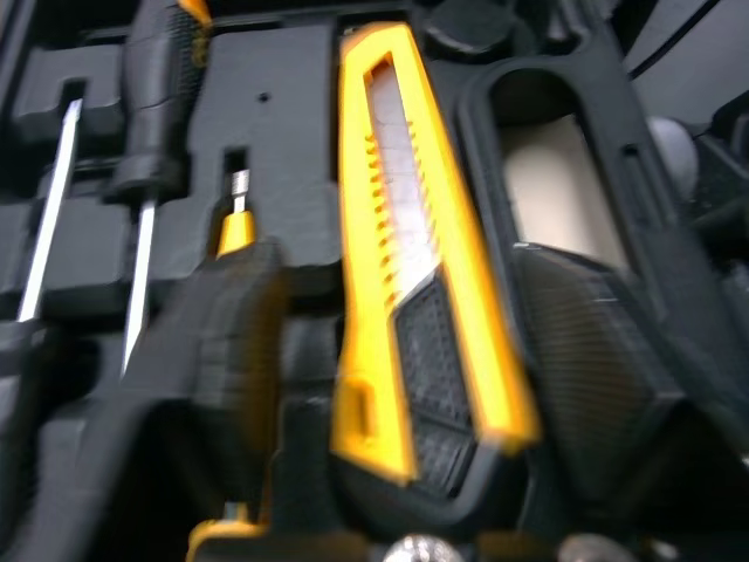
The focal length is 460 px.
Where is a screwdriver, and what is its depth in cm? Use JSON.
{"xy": [165, 55], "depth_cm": 15.3}
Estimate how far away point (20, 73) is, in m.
0.16
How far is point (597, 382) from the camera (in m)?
0.07
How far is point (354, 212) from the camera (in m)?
0.12
